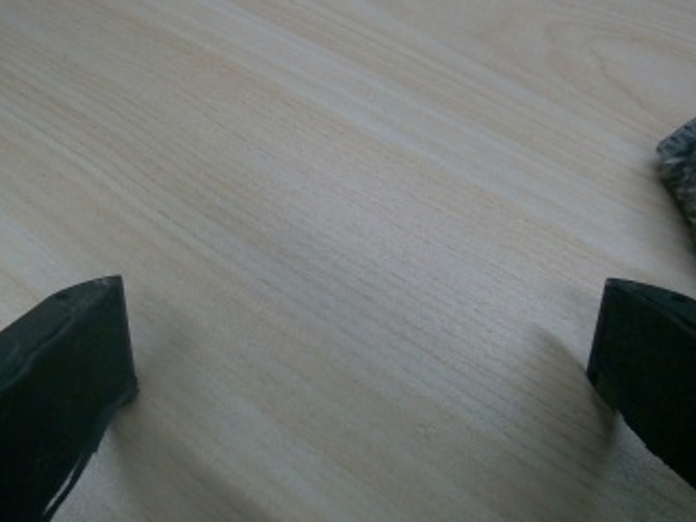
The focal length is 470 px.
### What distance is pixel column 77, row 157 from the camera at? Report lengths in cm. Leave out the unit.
11.9

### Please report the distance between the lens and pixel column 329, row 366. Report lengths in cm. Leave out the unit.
9.8

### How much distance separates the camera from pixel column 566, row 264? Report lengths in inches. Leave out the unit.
4.4

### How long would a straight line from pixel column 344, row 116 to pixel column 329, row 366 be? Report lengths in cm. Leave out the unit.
6.9

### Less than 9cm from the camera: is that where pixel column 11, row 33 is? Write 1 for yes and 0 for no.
0

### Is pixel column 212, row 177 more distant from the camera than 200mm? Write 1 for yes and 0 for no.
0

